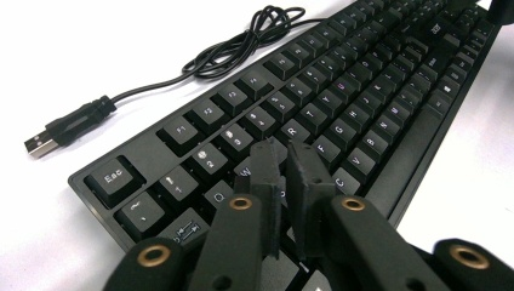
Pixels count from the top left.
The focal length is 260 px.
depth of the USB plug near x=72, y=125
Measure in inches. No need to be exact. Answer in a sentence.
From the viewpoint of this photo, the USB plug near x=72, y=125 is 5 inches away.
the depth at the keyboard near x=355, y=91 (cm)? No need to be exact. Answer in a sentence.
The range from the camera to the keyboard near x=355, y=91 is 18 centimeters.
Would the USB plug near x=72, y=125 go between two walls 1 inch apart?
yes
